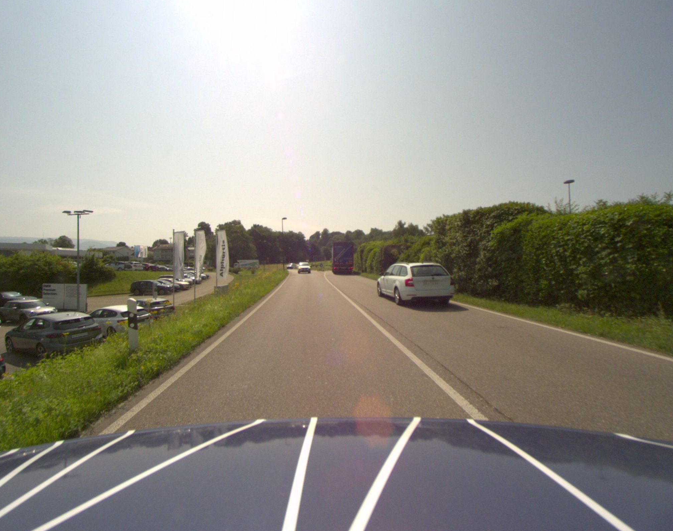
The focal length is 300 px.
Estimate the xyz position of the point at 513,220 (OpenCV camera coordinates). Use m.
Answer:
(5.76, -1.47, 10.50)

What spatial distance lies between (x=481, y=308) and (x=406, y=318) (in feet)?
9.81

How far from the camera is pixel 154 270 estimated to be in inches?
1915

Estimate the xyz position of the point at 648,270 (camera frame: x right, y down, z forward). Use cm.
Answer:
(629, 10, 669)

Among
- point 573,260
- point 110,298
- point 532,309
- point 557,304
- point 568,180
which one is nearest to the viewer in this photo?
point 573,260

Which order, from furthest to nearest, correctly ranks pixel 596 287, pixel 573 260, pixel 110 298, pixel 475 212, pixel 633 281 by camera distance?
pixel 110 298, pixel 475 212, pixel 573 260, pixel 596 287, pixel 633 281

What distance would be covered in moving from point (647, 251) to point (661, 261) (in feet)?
1.20

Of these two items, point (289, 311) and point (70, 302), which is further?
point (70, 302)

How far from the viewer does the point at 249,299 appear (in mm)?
12220

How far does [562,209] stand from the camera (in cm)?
978

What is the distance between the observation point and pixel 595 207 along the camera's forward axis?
8.38 meters

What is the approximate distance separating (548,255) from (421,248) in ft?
35.4

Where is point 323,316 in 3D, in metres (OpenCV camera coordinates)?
(-0.45, 1.58, 9.43)

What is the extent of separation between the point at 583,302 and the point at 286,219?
131 ft

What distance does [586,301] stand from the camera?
765cm

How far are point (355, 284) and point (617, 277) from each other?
1481cm

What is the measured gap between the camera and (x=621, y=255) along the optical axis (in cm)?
713

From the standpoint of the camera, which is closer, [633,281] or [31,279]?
[633,281]

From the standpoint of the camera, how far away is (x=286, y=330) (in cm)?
765

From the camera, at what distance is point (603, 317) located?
24.8 feet

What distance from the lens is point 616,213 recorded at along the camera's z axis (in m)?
8.09

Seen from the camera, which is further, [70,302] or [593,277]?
[70,302]

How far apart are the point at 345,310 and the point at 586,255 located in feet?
21.2
